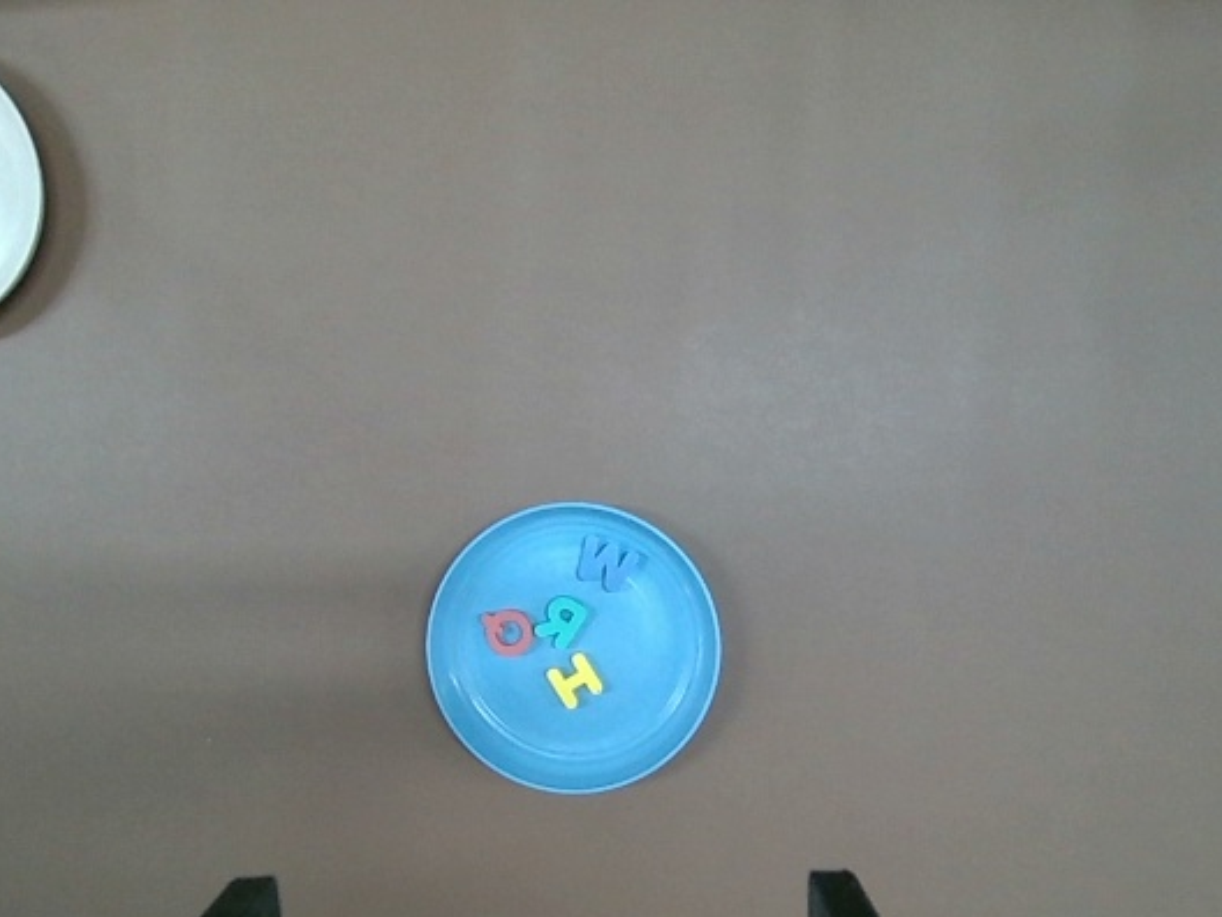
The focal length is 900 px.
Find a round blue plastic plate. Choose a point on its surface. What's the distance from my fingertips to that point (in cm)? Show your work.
Where the fingertips would meet: pixel (547, 885), depth ≈ 16.4 cm
Round blue plastic plate: pixel (572, 631), depth ≈ 61.7 cm
Forward = object depth − fingertip depth = 61.7 − 16.4 = 45.3 cm
Right of the fingertips ≈ -1.2 cm
Down from the fingertips ≈ -1.1 cm
Total distance = √(forward² + right² + down²) = √(45.3² + (-1.2)² + (-1.1)²) = 45.3 cm
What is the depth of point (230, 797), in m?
0.65
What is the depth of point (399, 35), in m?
0.60
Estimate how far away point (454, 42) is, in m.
0.60
